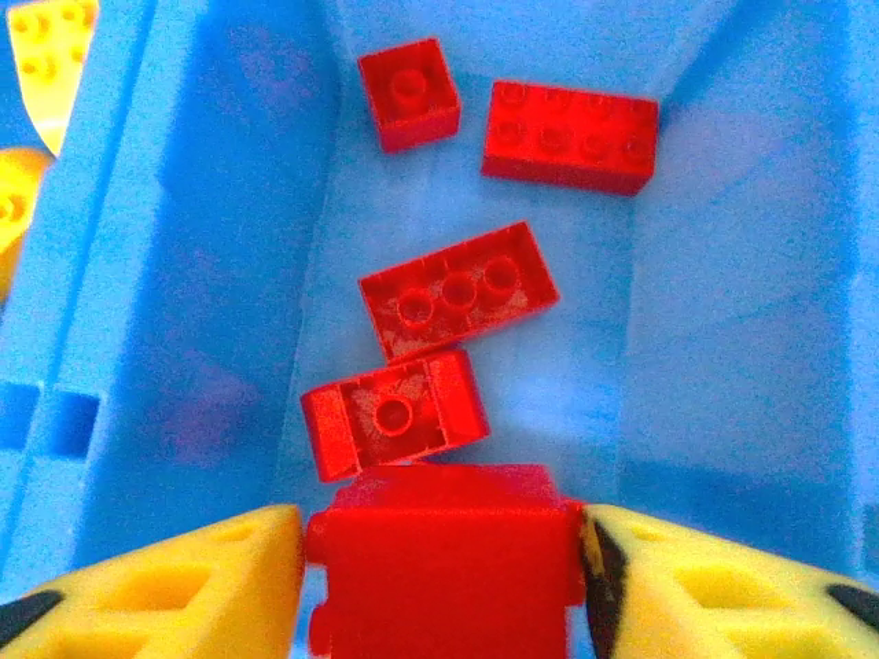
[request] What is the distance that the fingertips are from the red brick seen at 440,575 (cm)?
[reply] Close to 1.1 centimetres.
